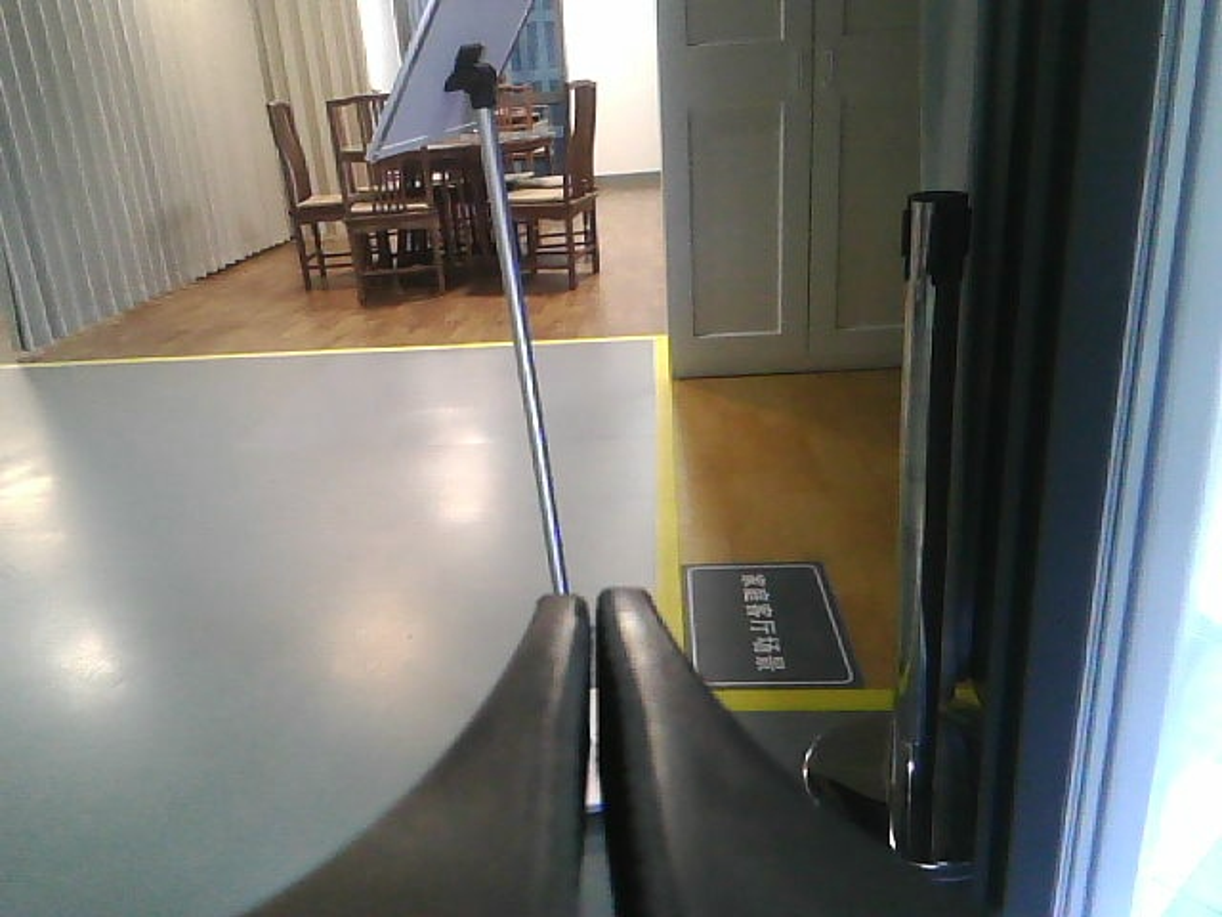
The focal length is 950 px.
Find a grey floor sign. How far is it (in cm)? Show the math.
Pixel: (766, 629)
Endpoints: (690, 625), (841, 625)
Apparent span = 841 - 690 = 151 px
Real span ~ 28.9 cm
Depth = focal length * real span / apparent span = 950 * 28.9 / 151 = 181.8 cm
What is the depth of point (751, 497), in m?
2.413
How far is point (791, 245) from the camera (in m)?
3.267
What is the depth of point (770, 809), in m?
0.071
